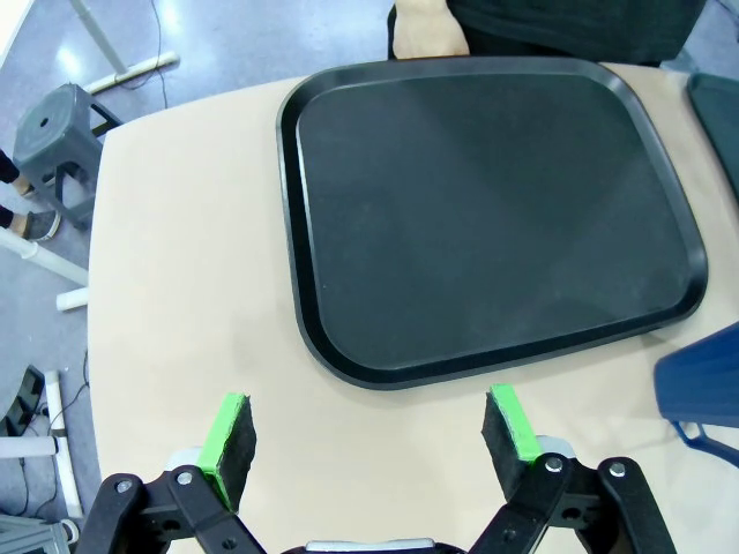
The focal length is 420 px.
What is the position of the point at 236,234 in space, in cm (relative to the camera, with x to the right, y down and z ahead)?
(-9.7, -3.6, 29.5)

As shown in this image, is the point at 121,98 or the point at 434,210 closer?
the point at 434,210

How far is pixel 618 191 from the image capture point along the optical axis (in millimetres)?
302

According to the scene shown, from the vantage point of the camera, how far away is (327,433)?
259mm

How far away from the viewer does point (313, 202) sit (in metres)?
0.299

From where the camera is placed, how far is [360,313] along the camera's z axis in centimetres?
27.8

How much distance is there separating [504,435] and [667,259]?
28.5 cm

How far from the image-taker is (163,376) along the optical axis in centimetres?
26.8

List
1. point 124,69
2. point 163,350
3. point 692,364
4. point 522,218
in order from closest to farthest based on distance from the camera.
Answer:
point 692,364 → point 163,350 → point 522,218 → point 124,69

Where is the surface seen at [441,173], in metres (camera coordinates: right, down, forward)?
(0.055, -0.083, 0.305)

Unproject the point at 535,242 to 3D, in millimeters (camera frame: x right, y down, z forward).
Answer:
(122, -30, 290)

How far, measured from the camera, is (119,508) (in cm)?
7.4

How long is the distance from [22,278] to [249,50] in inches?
48.52

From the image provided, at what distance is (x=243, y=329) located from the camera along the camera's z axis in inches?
10.93

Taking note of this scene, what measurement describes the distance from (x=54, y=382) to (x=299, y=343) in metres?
1.255

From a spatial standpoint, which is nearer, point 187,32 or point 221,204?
point 221,204

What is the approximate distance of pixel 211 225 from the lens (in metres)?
0.297

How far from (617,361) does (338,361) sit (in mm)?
203

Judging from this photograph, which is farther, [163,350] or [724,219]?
[724,219]

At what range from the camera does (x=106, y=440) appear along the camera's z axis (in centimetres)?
25.4

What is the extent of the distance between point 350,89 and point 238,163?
4.41 inches

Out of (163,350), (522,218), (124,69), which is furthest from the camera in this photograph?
(124,69)

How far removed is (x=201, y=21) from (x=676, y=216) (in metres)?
1.886
